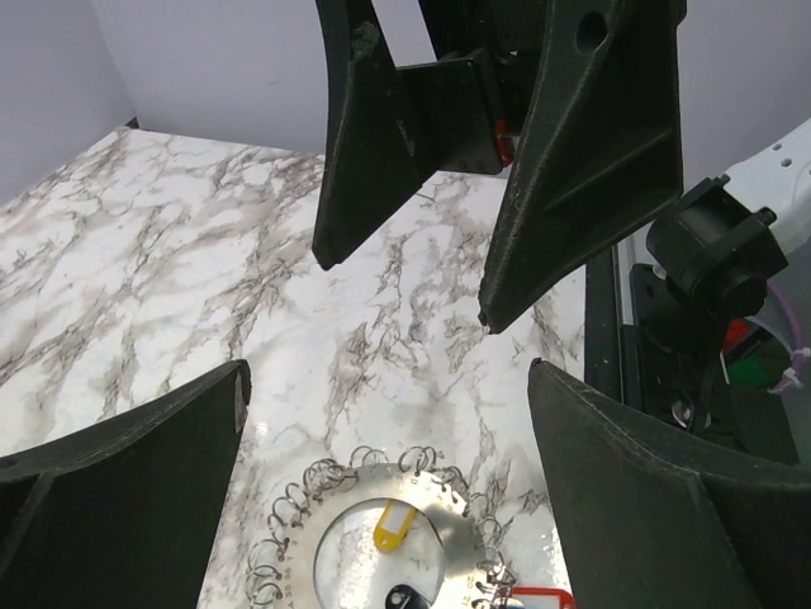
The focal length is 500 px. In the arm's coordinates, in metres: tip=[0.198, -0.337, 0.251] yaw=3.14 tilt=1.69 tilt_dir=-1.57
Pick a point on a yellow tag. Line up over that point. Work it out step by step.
Yellow tag: pixel (395, 520)
Spot straight below the gripper: below the picture
Gap right in the picture ≈ -0.006 m
Gap up in the picture ≈ 0.055 m
Picture right, in the arm's axes = (cos(yaw), sin(yaw)) = (cos(3.14), sin(3.14)) = (-1.000, 0.002)
Picture up, in the arm's axes = (-sin(yaw), cos(yaw)) = (-0.002, -1.000)
Move = gap right * picture right + gap up * picture up = -0.006 * (-1.000, 0.002) + 0.055 * (-0.002, -1.000) = (0.006, -0.055) m
New position = tip + move = (0.198, -0.337) + (0.006, -0.055) = (0.204, -0.392) m
Distance to move = sqrt(0.006^2 + (-0.055)^2) = 0.055 m
Lined up already (within 0.02 m)? 0.055 >= 0.02, so no
